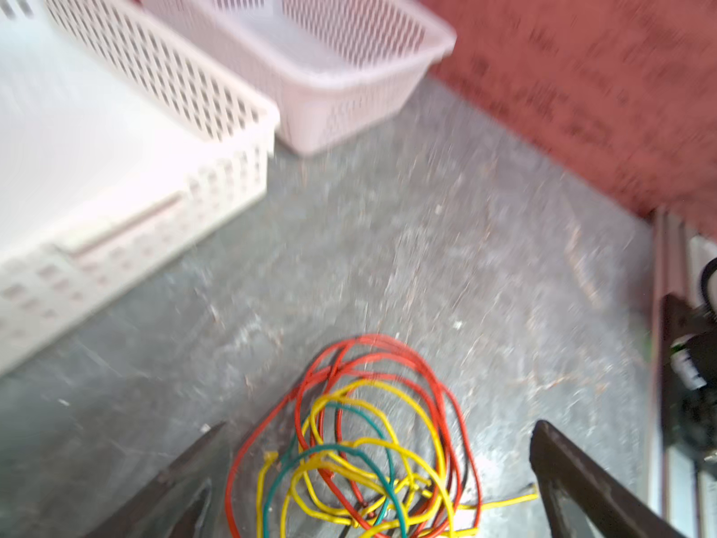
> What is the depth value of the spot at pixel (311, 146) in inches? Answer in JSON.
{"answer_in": 13.0}
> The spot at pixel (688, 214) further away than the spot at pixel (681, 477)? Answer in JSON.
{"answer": true}
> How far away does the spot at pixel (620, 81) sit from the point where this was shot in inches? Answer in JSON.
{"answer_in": 17.1}
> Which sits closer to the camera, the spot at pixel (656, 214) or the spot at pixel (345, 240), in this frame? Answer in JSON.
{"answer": "spot at pixel (345, 240)"}
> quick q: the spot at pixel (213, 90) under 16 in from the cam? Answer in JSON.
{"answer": true}
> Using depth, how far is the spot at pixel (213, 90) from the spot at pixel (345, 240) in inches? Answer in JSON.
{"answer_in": 6.5}
